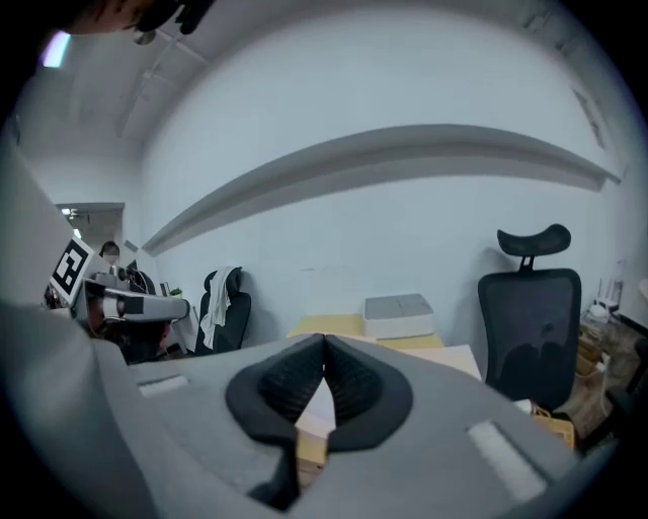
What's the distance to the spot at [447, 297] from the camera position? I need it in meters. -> 0.632
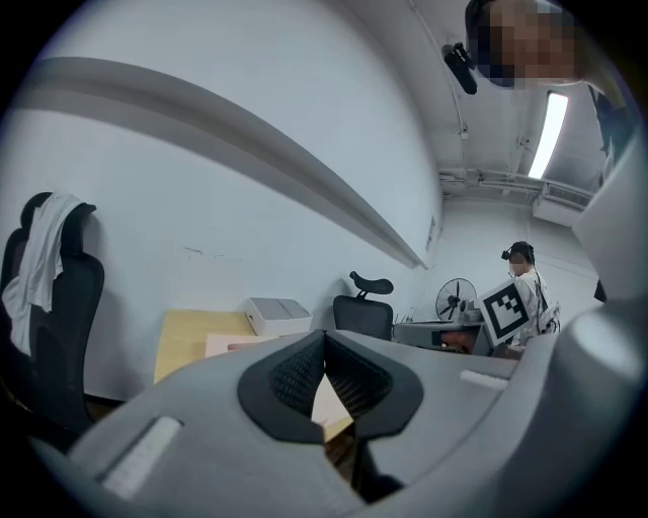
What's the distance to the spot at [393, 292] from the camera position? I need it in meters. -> 2.053
